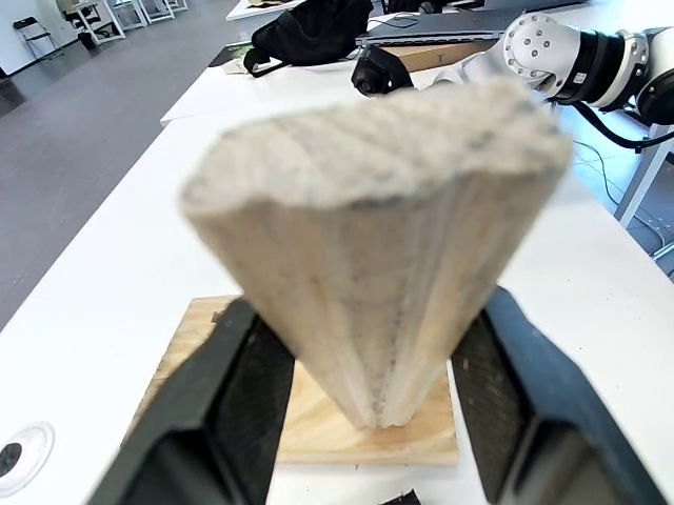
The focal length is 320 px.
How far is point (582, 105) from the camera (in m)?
0.335
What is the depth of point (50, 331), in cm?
33.4
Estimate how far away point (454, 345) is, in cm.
7.4
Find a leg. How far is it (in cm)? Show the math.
Pixel: (379, 262)
Endpoints: (265, 319), (531, 94)
Apparent span = sqrt((531 - 265)**2 + (319 - 94)**2) = 348 px
True span ~ 6.0 cm
Distance from the camera = focal length * true span / apparent span = 320 * 6.0 / 348 = 5.5 cm
